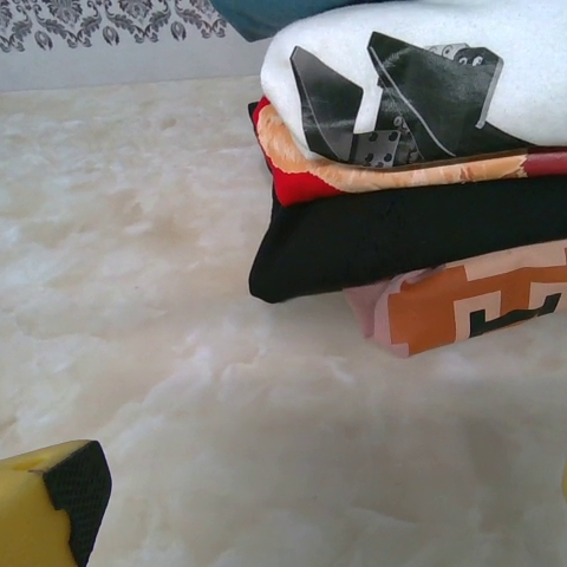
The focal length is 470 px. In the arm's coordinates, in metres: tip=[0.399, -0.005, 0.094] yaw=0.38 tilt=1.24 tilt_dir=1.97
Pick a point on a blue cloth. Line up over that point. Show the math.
Blue cloth: pixel (256, 20)
Where the gripper would land: below the image
Offset right in the image ≈ -0.034 m
Offset up in the image ≈ 0.200 m
Image right, in the arm's axes = (cos(yaw), sin(yaw)) = (cos(0.38), sin(0.38)) = (0.929, 0.371)
Image up, in the arm's axes = (-sin(yaw), cos(yaw)) = (-0.371, 0.929)
Move = offset right × image right + offset up × image up = -0.034 × (0.929, 0.371) + 0.200 × (-0.371, 0.929) = (-0.106, 0.173) m
Goal = tip + move = (0.399, -0.005) + (-0.106, 0.173) = (0.293, 0.168) m
Distance to move = √((-0.106)² + 0.173²) = 0.203 m
Lined up already (within 0.02 m)? 0.203 ≥ 0.02, so no
